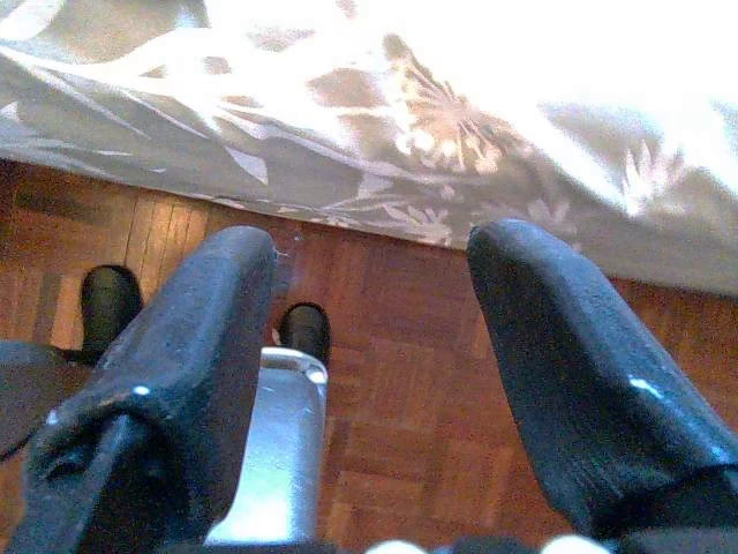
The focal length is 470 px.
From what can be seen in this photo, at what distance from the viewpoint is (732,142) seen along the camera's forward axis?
0.267 m

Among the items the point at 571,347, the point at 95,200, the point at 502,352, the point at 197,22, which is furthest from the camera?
the point at 95,200

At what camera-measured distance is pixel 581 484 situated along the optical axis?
0.063 meters

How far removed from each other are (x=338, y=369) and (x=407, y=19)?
0.531m

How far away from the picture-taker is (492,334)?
0.092 m

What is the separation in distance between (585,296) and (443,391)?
65.4 cm

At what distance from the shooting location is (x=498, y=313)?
0.088 meters

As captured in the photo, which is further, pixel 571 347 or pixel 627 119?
pixel 627 119

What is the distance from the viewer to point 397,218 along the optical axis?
1.439 feet

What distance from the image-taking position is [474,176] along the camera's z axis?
0.315m

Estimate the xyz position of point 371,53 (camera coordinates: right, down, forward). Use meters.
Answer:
(0.002, -0.112, 0.238)

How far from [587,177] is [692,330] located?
1.969 feet

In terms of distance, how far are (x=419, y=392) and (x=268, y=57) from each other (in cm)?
55.1

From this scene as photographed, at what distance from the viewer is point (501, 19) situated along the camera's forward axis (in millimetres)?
232

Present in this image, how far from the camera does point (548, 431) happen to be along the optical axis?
0.227 ft

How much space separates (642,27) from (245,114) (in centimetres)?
21.8

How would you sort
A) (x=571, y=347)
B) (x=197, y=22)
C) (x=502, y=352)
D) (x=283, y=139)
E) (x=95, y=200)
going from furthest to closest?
(x=95, y=200) > (x=283, y=139) > (x=197, y=22) > (x=502, y=352) > (x=571, y=347)

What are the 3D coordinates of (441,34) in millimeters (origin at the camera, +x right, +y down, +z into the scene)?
(36, -119, 232)

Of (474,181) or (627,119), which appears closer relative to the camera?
(627,119)

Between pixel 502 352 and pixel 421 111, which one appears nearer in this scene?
pixel 502 352

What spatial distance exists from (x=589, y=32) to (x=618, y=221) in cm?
14.3

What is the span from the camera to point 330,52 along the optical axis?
0.238 meters

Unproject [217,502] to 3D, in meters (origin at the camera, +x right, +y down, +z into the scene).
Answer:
(-0.021, 0.033, 0.065)
